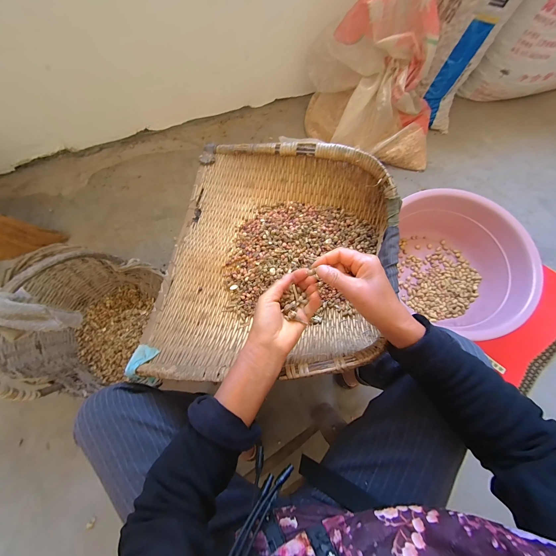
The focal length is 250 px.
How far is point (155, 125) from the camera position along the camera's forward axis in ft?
3.54

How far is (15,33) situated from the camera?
2.425ft

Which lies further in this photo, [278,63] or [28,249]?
[278,63]

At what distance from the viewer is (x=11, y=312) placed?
18.42 inches

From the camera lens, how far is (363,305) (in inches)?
11.80

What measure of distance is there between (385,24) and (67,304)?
1369 mm

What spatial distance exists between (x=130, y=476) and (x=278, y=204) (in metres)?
0.57

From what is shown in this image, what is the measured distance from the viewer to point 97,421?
40.5cm

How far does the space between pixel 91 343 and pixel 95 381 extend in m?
0.14

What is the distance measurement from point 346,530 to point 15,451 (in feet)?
3.41

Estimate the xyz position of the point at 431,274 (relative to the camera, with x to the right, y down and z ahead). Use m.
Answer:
(0.531, -0.013, 0.856)

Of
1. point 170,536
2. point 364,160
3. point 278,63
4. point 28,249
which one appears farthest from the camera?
point 278,63

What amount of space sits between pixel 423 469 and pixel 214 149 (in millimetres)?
743

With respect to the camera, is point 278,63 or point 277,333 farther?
point 278,63

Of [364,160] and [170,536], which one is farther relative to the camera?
[364,160]

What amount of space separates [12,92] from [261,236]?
41.22 inches

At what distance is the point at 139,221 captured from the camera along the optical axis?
1004 mm

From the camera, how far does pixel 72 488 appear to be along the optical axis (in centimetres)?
74.7

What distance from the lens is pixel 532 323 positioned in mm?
775

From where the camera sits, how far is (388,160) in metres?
1.01

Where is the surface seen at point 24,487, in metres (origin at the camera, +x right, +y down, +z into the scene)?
(-0.749, 0.620, 0.730)

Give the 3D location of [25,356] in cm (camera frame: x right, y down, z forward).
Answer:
(-72.1, 22.3, 70.6)

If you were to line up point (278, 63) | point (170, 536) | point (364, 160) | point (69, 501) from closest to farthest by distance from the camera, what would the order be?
point (170, 536)
point (364, 160)
point (69, 501)
point (278, 63)
